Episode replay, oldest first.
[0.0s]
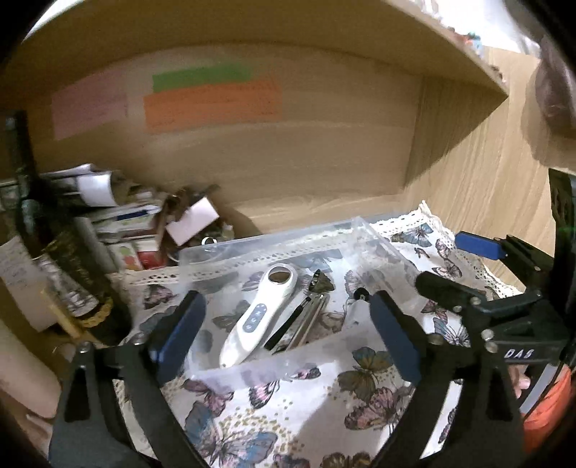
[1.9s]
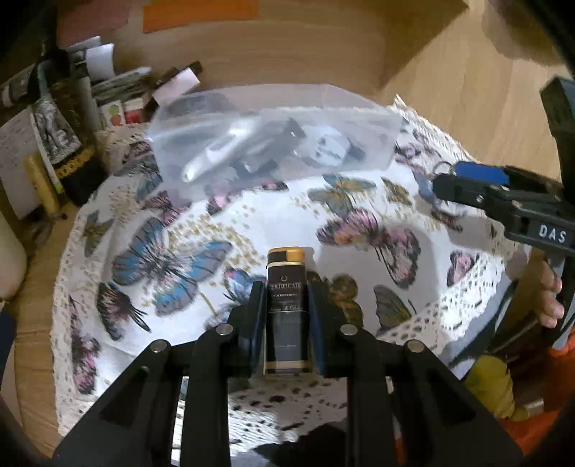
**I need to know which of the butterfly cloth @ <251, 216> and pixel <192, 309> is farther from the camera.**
The butterfly cloth @ <251, 216>

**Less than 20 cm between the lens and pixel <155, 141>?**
Yes

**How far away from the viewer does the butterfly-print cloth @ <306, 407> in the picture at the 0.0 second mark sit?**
16.8 cm

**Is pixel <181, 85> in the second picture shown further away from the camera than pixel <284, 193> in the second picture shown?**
Yes

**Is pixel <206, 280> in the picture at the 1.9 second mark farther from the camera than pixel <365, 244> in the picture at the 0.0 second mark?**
No

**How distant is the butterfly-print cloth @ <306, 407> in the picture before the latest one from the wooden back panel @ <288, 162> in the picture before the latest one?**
35.1 cm

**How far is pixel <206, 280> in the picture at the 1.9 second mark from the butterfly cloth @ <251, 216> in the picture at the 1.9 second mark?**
6.8 cm

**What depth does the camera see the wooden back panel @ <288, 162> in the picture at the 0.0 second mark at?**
36.3 cm

